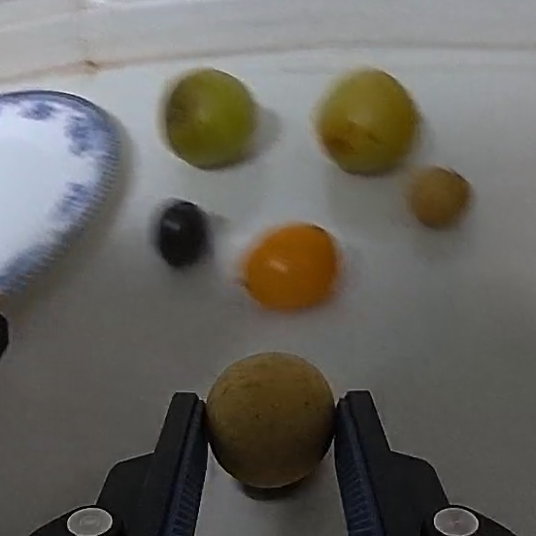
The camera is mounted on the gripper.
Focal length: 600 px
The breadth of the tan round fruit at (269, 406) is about 2.4 cm.
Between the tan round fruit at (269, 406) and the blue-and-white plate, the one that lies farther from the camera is the blue-and-white plate.
